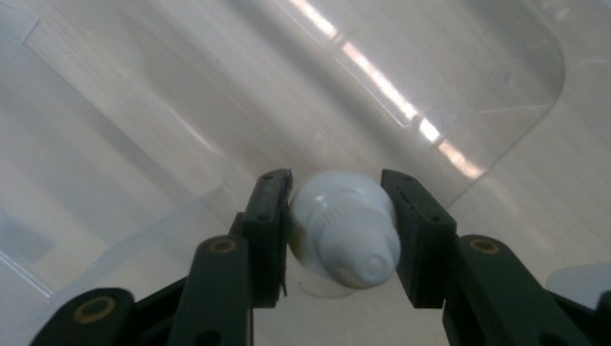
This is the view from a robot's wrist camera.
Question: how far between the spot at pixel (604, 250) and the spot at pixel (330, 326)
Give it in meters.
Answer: 0.154 metres

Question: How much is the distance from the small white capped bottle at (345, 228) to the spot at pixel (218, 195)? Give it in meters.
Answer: 0.112 metres

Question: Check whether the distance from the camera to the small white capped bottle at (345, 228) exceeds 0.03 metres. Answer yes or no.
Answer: Yes

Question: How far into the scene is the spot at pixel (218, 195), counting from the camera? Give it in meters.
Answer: 0.168 metres

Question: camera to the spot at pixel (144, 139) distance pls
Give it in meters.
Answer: 0.165 metres

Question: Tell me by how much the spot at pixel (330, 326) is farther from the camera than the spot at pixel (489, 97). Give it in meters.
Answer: 0.026 metres

